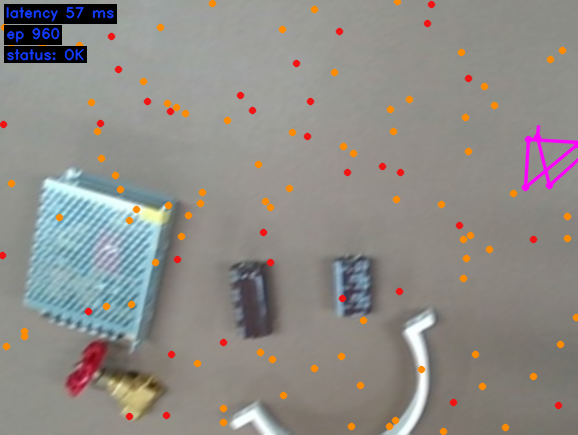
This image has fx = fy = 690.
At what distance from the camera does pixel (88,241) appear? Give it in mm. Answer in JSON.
{"result_mm": 579}
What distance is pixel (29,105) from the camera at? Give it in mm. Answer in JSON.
{"result_mm": 609}
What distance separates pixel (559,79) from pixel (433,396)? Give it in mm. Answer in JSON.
{"result_mm": 286}
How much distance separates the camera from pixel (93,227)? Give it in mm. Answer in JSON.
{"result_mm": 576}
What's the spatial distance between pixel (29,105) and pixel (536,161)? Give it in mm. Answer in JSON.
{"result_mm": 424}
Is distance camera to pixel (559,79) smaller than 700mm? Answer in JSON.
{"result": true}
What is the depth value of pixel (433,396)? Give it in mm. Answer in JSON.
{"result_mm": 588}
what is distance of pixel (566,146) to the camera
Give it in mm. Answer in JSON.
{"result_mm": 549}
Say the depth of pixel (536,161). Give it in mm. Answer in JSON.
{"result_mm": 554}
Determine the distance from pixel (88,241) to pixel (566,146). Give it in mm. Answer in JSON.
{"result_mm": 398}
